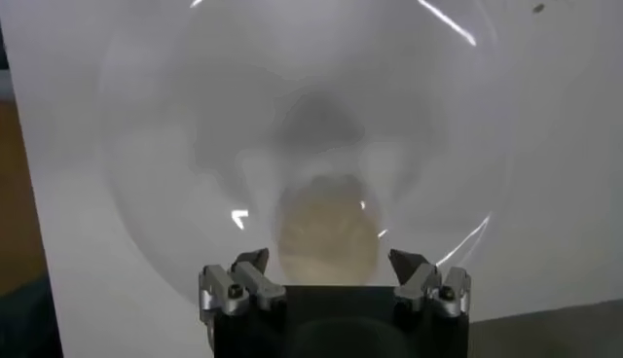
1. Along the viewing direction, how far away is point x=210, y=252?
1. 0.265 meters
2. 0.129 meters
1. 0.265 meters
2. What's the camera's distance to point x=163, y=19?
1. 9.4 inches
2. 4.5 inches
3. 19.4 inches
1. 9.4 inches
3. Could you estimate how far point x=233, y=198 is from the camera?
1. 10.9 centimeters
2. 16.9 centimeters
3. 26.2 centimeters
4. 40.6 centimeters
3. 26.2 centimeters
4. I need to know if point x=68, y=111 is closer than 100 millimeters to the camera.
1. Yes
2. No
2. No
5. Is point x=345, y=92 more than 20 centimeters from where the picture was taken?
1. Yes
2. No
1. Yes
